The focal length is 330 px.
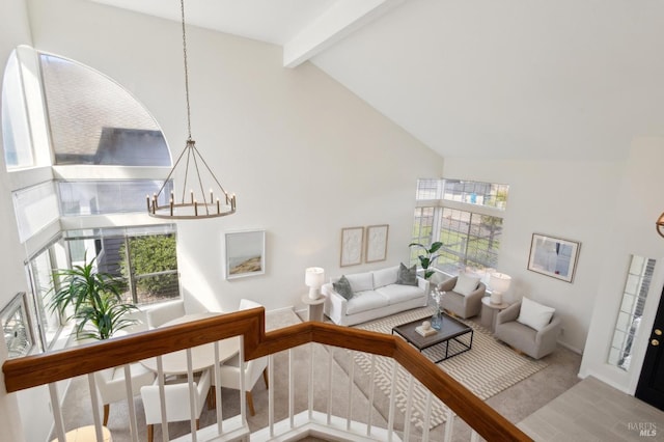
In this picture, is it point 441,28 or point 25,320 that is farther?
point 441,28

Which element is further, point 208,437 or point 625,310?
point 625,310

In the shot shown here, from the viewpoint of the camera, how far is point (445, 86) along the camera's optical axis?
15.6 ft

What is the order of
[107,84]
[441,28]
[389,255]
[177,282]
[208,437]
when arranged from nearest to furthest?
1. [208,437]
2. [441,28]
3. [107,84]
4. [177,282]
5. [389,255]

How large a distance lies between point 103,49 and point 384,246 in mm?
5818

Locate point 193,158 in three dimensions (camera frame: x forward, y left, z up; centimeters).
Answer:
(496, 210, 95)

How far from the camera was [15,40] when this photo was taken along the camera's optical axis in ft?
11.1

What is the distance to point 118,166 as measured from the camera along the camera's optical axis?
4609mm

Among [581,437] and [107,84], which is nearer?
[581,437]

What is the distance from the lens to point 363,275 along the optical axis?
6699 mm

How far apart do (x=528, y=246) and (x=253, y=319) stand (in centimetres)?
601

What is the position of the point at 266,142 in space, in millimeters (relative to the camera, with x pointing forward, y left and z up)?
(5512, 1112, 1322)

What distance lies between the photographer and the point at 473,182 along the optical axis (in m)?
7.09

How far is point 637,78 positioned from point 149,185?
6.07 meters

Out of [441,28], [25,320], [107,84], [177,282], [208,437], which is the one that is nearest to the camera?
[208,437]

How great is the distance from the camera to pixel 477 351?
5414 millimetres

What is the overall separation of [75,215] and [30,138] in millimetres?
1059

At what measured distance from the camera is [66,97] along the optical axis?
4.24 m

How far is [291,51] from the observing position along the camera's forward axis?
5098 mm

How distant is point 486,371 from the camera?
4.91 m

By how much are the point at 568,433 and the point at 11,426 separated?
16.0ft

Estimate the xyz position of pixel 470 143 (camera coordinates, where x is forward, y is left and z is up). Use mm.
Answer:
(6297, -2670, 1490)

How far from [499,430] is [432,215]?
7.11m
